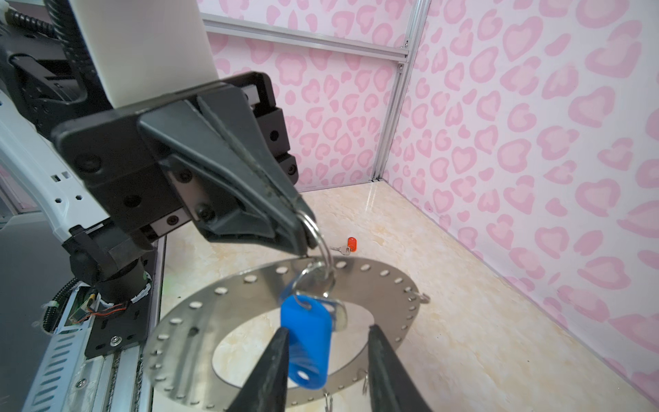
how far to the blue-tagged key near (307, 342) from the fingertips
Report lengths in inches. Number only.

0.3

